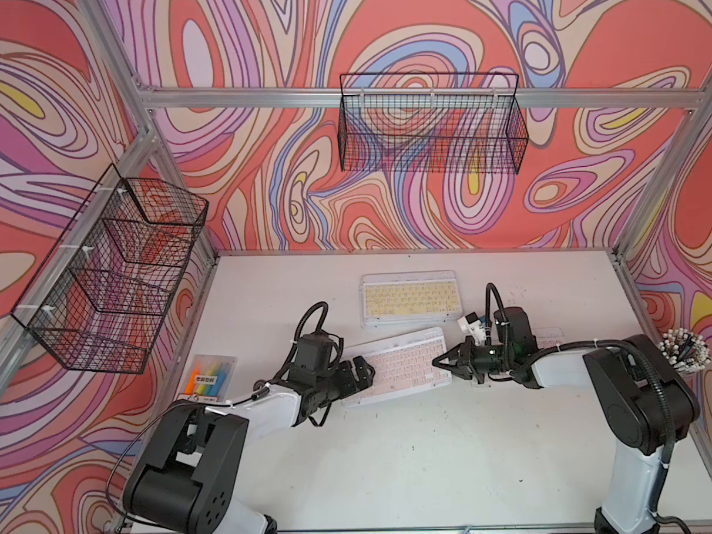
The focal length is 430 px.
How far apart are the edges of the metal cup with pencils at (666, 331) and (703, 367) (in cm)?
8.7
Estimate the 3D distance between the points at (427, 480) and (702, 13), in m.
1.033
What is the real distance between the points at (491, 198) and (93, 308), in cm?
91.4
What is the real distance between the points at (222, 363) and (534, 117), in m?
0.906
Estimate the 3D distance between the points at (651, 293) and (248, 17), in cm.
114.3
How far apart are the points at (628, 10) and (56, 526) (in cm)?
134.6
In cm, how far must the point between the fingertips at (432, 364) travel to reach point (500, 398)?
17.1
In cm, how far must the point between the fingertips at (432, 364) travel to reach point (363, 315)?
22.9
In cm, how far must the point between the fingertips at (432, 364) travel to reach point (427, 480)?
23.3
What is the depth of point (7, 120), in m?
0.618
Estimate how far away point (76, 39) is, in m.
0.756
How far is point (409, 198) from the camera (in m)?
1.137
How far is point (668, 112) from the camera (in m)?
0.952
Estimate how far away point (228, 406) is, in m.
0.534
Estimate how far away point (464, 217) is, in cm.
118.8
